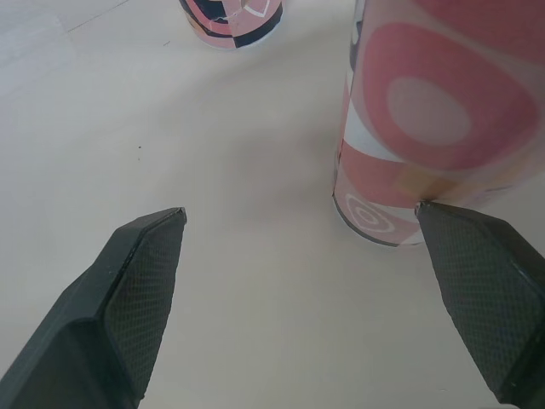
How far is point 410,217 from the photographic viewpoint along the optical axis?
4.76 inches

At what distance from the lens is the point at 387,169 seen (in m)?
0.100

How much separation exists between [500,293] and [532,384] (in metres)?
0.016

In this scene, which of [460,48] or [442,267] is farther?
[442,267]

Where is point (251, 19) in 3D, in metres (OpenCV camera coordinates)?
(-0.014, -0.121, 0.217)

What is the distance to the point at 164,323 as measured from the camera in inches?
3.24

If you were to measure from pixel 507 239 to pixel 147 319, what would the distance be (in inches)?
3.01

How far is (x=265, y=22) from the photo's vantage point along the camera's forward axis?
8.89 inches

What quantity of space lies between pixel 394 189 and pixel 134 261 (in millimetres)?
79

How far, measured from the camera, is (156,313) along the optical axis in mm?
75

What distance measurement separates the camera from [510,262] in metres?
0.063

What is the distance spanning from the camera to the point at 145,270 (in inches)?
2.77

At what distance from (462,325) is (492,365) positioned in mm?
11

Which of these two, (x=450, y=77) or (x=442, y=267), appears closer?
(x=450, y=77)

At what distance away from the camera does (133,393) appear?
0.213 ft

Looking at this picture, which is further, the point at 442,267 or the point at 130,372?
the point at 442,267

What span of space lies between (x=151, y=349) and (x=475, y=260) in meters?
0.074

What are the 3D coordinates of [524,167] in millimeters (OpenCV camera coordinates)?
(63, -9, 84)

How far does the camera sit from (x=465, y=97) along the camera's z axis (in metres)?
0.068

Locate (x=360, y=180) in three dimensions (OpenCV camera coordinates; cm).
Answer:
(3.0, -0.8, 11.7)

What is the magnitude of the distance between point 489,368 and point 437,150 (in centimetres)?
5.0
